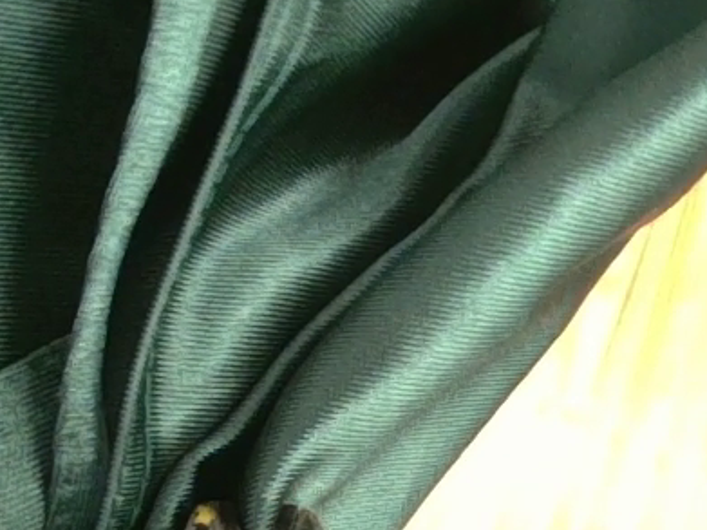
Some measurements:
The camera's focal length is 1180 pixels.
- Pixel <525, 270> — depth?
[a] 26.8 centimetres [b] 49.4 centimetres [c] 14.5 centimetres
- [c]
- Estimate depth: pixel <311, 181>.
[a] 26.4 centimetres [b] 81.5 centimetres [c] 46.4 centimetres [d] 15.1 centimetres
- [d]
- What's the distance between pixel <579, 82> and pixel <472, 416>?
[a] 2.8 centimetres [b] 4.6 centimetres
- [b]
